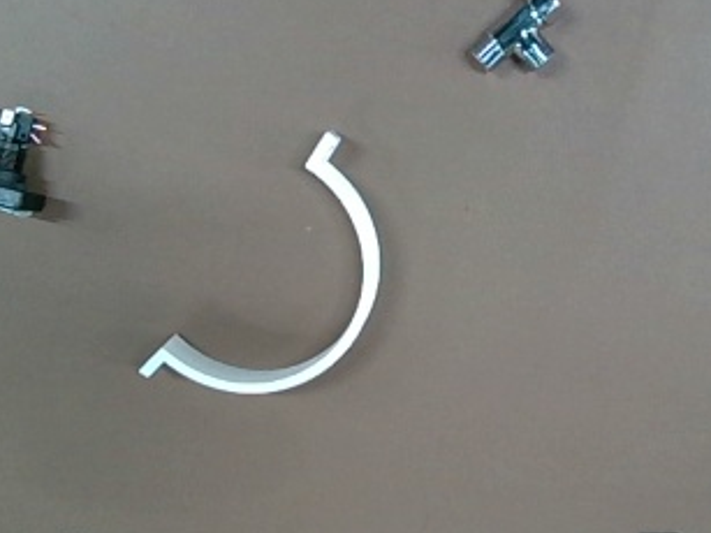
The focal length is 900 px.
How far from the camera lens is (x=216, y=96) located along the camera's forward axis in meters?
0.563

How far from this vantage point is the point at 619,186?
540 mm

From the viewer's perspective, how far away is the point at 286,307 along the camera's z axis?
0.583 metres

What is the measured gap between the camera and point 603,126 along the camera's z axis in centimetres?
53.4

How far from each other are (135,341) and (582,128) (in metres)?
0.317

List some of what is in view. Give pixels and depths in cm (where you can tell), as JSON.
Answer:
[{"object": "metal fitting", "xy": [519, 35], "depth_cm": 51.7}, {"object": "white half ring", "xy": [346, 341]}]

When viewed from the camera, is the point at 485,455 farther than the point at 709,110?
Yes

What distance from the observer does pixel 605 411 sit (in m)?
0.568

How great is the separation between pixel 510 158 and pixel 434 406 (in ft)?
0.546

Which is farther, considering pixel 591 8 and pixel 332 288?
pixel 332 288

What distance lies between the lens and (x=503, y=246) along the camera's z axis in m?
0.557

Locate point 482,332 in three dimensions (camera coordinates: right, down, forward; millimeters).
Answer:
(82, 42, 569)

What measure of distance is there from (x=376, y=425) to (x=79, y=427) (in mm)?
198

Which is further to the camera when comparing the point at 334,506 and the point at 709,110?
the point at 334,506

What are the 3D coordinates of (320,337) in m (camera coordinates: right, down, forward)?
(-0.021, 0.045, 0.583)

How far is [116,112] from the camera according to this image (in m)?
0.574

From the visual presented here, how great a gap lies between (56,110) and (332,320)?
219mm

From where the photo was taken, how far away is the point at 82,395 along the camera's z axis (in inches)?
24.13
